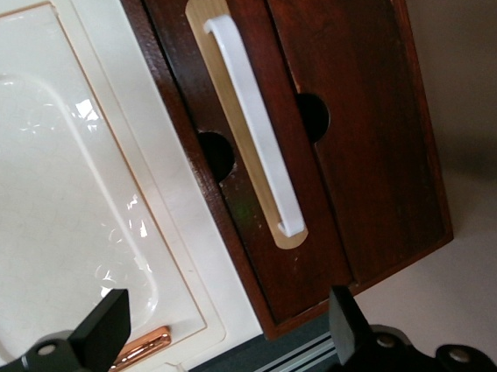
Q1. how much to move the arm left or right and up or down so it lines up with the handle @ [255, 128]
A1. right: 1.4 centimeters / up: 6.7 centimeters

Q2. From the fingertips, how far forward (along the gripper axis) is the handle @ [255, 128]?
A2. 7.6 centimeters

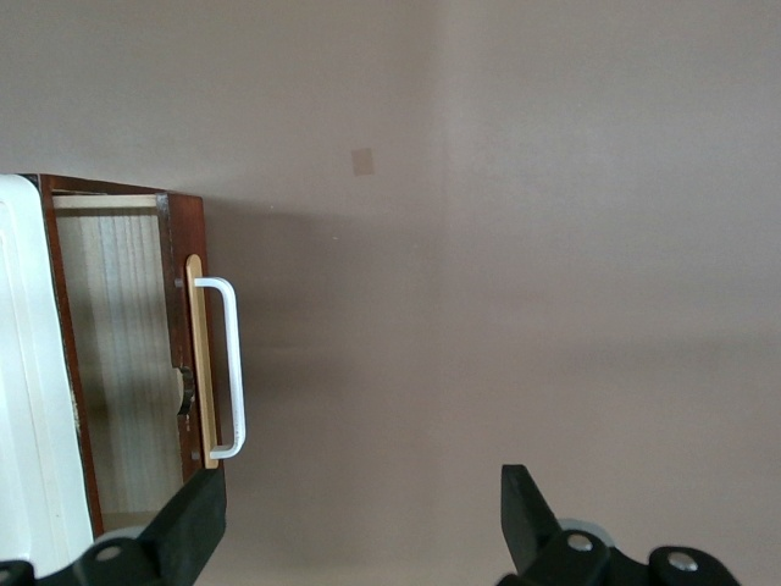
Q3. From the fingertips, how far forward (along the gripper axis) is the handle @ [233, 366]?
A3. 25.8 centimeters

